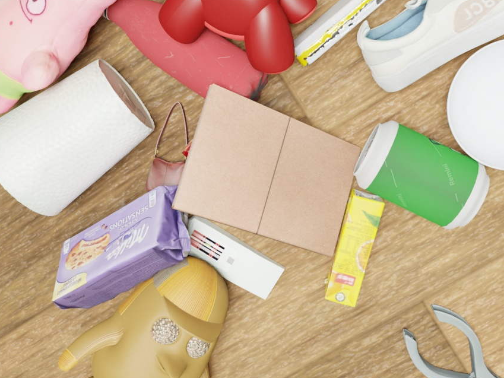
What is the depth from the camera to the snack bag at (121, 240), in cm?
66.8
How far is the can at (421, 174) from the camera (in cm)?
64.2
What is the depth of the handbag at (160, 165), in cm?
69.9
